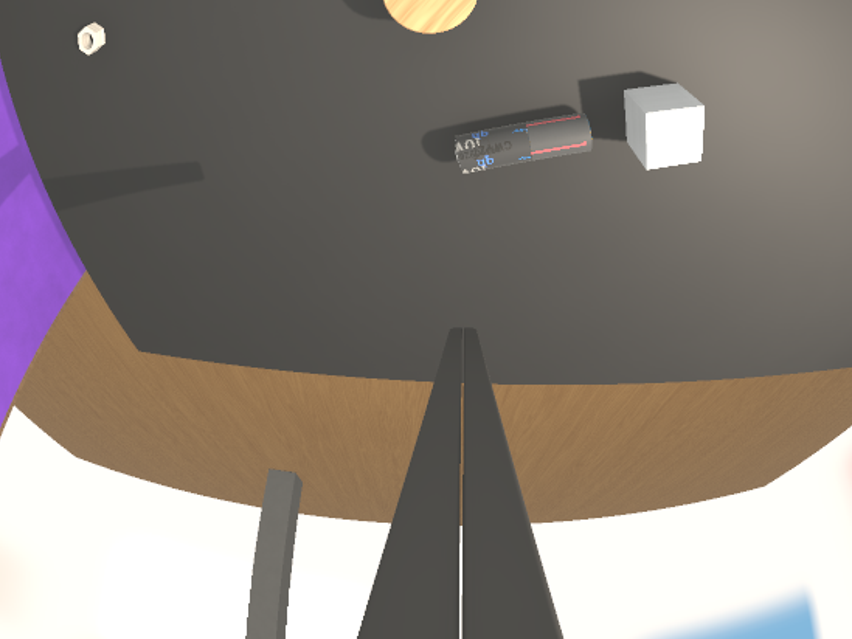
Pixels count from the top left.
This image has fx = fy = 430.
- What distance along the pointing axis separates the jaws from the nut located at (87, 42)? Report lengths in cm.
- 11.6 cm.
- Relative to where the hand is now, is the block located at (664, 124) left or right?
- Right.
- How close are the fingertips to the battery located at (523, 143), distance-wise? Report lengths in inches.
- 4.5 in.
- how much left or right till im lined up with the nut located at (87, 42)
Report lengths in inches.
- 8.8 in to the left.
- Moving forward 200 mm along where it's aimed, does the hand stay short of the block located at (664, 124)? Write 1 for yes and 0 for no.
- 0
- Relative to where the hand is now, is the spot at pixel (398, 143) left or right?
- Left.
